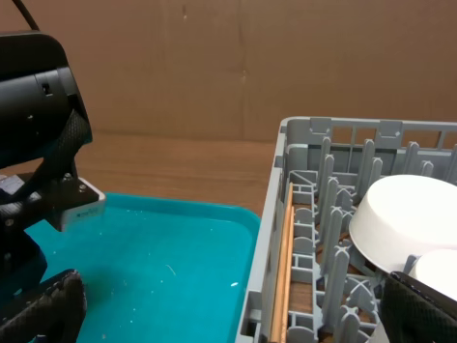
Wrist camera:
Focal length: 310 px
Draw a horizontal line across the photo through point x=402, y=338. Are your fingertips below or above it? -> above
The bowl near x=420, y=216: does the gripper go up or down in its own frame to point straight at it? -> down
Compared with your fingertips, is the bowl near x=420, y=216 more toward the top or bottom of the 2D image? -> top
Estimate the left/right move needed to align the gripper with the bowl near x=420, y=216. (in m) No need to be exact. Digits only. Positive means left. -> -0.15
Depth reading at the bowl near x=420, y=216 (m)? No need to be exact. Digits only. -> 0.26
